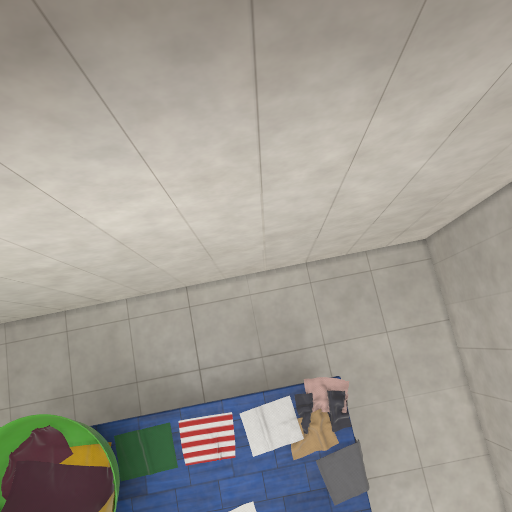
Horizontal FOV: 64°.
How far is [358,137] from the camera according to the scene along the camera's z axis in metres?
1.153

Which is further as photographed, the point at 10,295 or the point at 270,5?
the point at 10,295

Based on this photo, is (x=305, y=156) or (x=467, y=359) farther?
(x=467, y=359)

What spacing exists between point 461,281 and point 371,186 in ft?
4.537

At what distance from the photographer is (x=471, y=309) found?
2531 mm

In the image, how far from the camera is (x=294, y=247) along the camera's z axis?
2.403 metres

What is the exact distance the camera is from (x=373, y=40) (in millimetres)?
767

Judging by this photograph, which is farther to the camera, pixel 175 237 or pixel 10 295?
pixel 10 295

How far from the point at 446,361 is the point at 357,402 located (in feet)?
2.238

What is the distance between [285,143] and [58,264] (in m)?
1.229

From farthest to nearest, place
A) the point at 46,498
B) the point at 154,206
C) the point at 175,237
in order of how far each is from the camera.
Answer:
the point at 46,498 → the point at 175,237 → the point at 154,206

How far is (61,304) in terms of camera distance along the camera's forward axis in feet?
8.896

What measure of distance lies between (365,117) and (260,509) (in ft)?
6.138

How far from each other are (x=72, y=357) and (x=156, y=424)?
1.151 meters

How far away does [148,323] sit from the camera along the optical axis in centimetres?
292.7

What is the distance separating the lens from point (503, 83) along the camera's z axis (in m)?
1.018

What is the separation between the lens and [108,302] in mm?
2969

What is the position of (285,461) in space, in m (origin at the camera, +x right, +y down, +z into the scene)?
(0.147, 1.027, 2.024)

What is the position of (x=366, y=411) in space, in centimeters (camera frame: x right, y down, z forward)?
(75.1, 105.7, 275.4)

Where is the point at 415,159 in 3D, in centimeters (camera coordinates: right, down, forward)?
(55.3, -33.5, 140.5)

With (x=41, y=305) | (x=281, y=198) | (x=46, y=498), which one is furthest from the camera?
(x=41, y=305)

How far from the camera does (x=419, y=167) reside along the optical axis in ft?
4.889

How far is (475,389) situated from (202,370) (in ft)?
6.038
